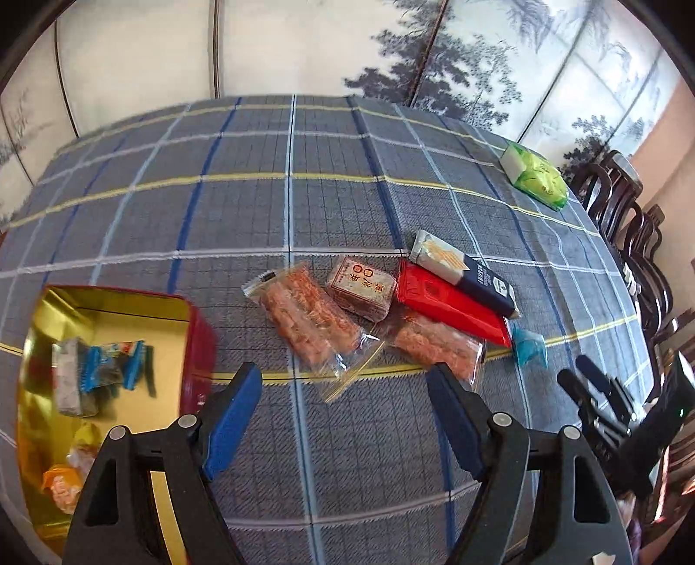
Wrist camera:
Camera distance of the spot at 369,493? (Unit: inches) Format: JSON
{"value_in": 5.9}
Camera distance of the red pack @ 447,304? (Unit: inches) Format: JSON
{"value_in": 7.8}
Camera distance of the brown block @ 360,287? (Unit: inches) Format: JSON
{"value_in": 7.8}
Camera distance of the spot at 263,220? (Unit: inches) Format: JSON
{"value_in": 9.5}
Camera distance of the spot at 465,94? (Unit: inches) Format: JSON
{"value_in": 21.2}
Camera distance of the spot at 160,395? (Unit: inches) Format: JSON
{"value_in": 6.0}
